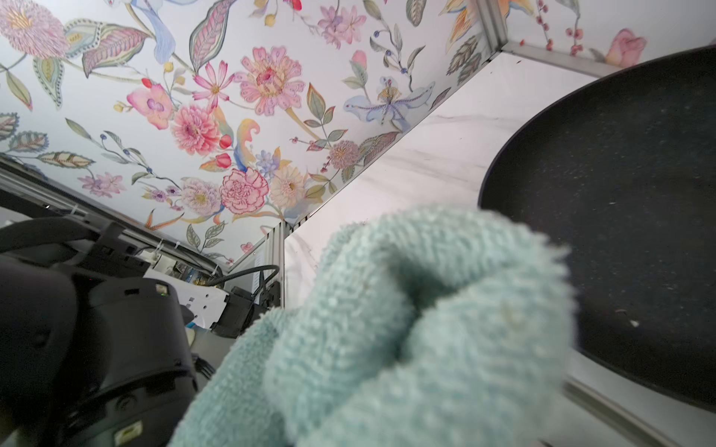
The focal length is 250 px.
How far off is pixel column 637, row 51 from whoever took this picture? 14.1 inches
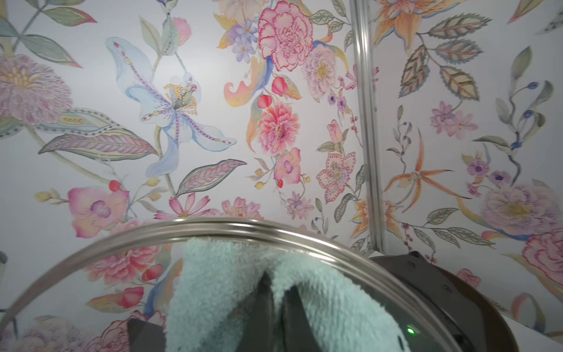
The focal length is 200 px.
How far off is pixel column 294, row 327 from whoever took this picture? 2.5 inches
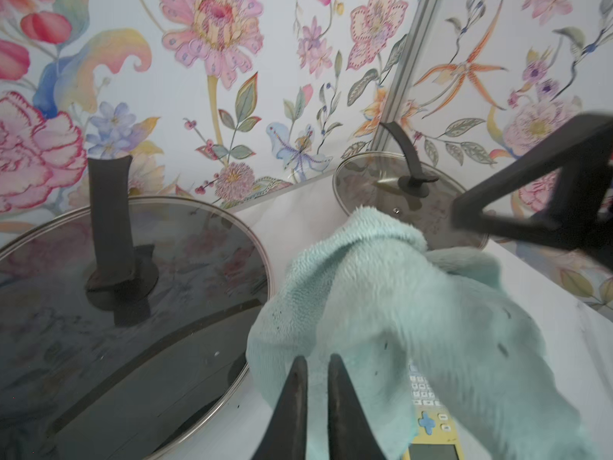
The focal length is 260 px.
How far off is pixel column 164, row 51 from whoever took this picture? 13.6 inches
